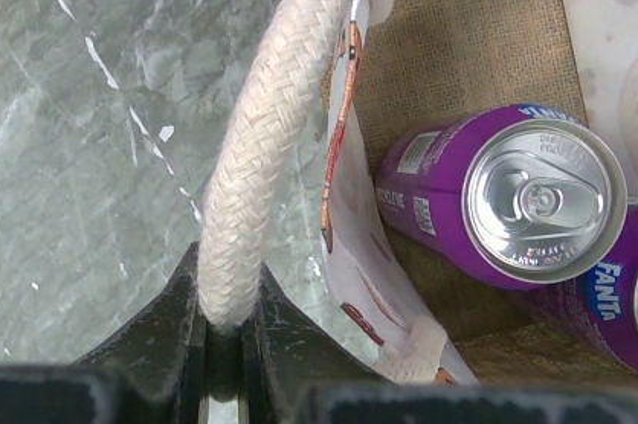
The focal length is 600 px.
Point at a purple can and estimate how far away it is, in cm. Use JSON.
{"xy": [512, 191], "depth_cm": 19.2}
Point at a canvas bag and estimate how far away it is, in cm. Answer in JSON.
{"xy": [473, 35], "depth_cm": 29.9}
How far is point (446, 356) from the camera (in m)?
0.180
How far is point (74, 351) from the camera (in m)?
0.311
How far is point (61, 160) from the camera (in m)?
0.308
